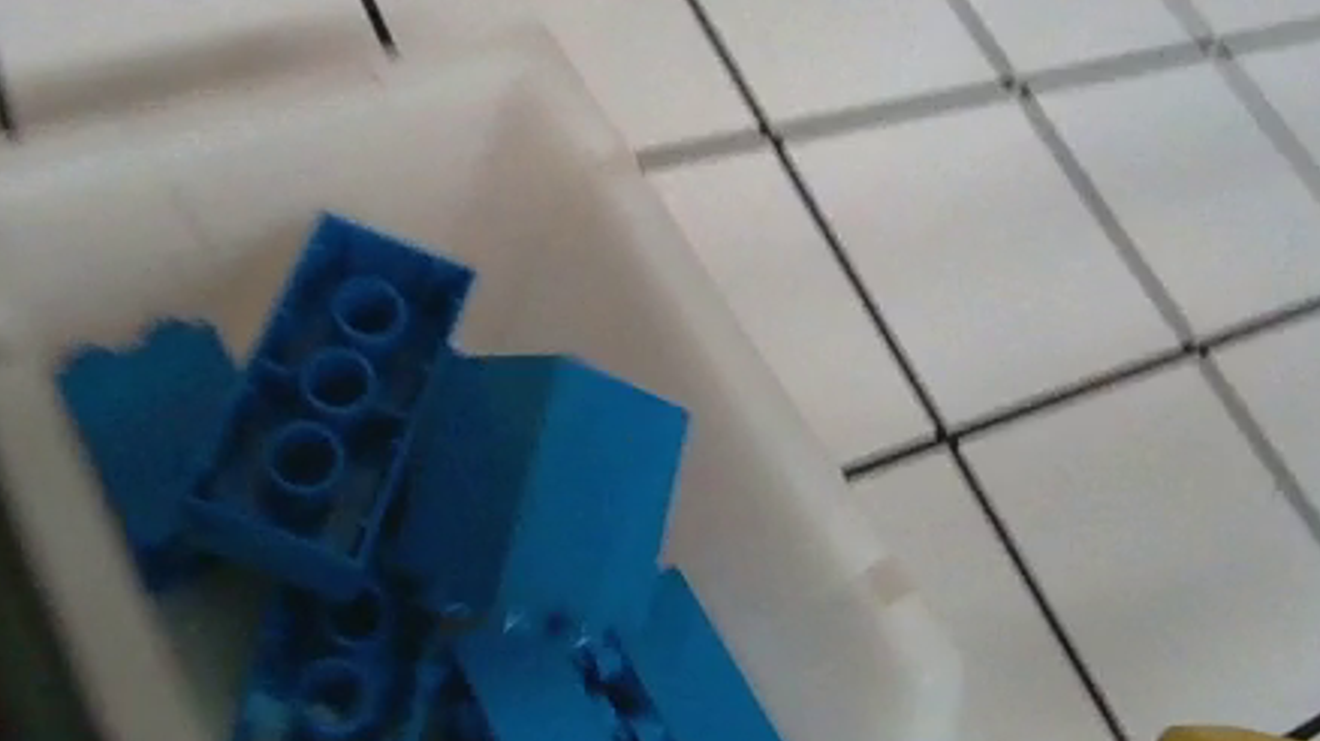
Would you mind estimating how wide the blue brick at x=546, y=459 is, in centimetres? 4.4 cm.
